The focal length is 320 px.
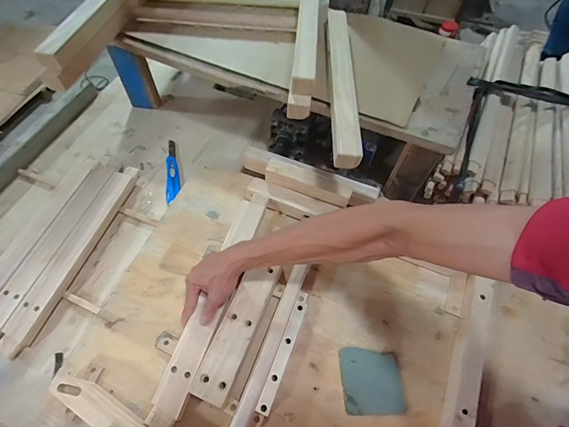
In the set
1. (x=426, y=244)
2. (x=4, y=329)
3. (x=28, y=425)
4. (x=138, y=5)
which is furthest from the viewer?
(x=138, y=5)

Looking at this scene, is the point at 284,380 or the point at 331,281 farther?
the point at 331,281

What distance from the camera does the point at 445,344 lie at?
563 millimetres

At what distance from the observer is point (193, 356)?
19.67 inches

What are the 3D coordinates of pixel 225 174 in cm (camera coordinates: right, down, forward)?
(-13.9, -9.0, 74.8)

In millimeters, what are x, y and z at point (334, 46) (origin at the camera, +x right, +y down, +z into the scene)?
(99, -338, 672)

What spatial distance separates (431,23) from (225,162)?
212.4 centimetres

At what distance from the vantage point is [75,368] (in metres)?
0.51

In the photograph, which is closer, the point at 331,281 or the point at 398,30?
the point at 331,281

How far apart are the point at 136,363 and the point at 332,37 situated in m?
0.73

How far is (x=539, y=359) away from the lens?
552 mm

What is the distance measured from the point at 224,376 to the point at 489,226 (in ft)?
1.34

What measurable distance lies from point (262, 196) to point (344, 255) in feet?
0.85

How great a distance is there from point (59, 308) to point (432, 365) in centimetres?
69.2

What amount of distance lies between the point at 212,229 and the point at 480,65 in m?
0.65

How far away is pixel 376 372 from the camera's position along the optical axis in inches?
20.85

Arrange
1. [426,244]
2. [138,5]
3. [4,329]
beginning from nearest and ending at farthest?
[426,244], [4,329], [138,5]

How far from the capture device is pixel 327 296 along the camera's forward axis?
59.7 cm

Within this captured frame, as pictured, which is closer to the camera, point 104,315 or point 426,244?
point 426,244

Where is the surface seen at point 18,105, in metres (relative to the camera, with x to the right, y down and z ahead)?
(-1.578, -0.642, 1.839)

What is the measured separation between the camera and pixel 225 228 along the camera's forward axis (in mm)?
666

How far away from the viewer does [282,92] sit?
0.64 meters

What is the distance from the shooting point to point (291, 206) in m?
0.65
